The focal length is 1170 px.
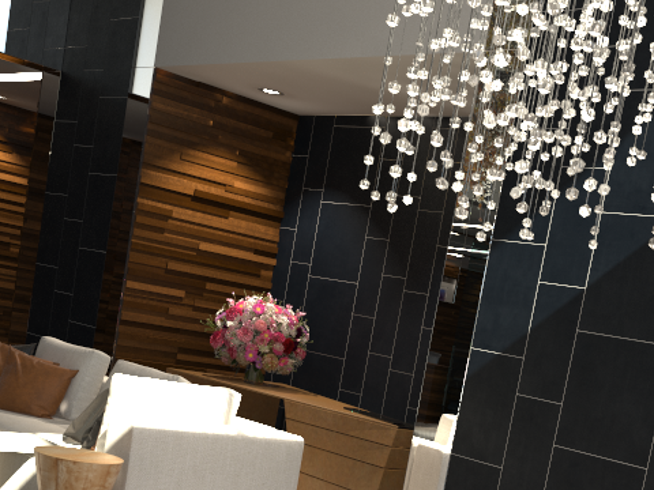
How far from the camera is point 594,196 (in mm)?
5657

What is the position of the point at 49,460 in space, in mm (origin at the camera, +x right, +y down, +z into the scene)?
(-1207, 931, 5142)

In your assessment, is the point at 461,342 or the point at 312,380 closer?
the point at 461,342

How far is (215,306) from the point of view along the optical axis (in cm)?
928

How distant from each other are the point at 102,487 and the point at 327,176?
4.49 metres

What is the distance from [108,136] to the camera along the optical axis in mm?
9247

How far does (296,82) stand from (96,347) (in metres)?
2.46

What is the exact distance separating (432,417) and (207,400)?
1.18 meters

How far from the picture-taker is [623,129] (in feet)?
18.4

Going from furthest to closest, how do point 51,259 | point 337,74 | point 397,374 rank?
point 51,259 > point 397,374 > point 337,74

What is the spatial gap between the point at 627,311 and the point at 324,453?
9.01ft

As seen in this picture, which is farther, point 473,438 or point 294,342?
point 294,342

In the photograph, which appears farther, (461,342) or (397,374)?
(397,374)

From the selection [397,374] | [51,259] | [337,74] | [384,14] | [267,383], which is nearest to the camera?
[384,14]

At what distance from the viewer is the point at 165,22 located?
29.0 ft

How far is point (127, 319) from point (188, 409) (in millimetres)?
2969

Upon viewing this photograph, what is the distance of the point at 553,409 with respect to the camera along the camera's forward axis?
18.3ft

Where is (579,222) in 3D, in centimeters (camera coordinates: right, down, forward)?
(120, -11, 570)

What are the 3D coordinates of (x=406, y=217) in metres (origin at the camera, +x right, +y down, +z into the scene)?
(0.57, -0.19, 8.54)

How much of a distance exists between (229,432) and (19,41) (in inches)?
193

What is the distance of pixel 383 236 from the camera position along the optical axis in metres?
8.69

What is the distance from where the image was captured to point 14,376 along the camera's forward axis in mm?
7204

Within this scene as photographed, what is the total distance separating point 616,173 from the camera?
18.3ft
